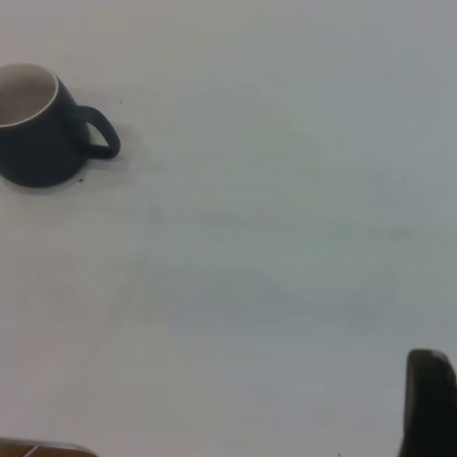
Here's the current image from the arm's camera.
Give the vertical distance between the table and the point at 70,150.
37 mm
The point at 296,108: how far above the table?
0 mm
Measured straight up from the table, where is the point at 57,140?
56 mm
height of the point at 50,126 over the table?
76 mm
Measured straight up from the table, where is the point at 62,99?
86 mm
